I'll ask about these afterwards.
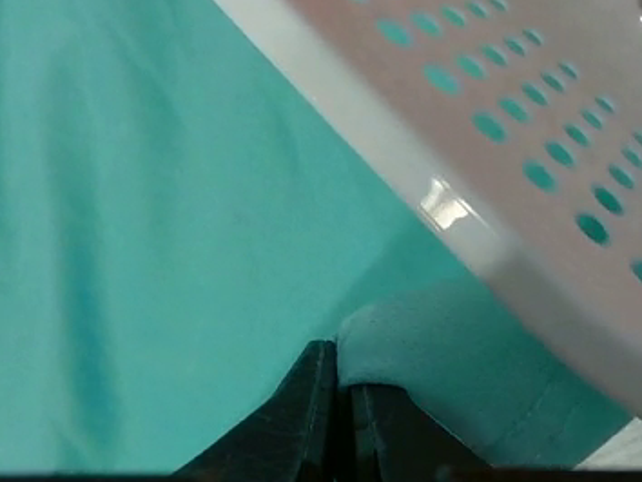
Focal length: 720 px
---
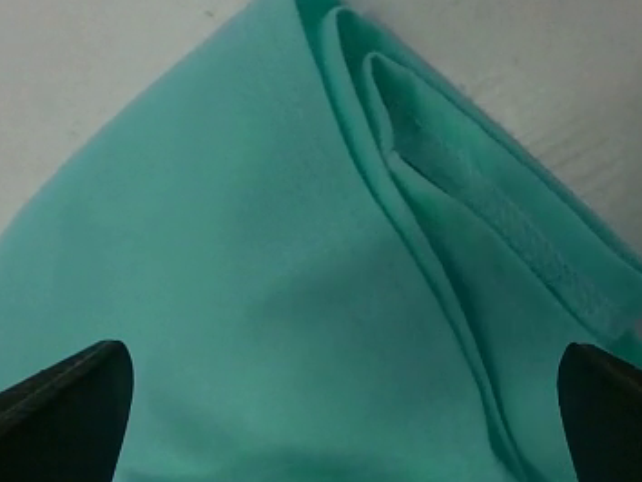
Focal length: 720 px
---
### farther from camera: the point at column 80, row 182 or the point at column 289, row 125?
point at column 80, row 182

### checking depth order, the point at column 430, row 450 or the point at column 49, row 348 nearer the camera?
point at column 430, row 450

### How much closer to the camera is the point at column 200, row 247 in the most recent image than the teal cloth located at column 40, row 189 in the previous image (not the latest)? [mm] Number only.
63

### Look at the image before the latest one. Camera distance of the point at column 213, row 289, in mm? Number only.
236

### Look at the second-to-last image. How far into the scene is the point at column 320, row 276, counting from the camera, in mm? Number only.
215

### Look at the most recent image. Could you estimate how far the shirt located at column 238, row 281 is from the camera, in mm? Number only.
203

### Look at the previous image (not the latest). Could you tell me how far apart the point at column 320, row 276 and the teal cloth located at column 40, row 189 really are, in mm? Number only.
121

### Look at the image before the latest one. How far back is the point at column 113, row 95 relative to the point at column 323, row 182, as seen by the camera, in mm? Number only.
35

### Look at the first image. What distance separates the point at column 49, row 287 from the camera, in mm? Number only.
276

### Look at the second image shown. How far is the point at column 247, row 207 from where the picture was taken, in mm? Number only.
199

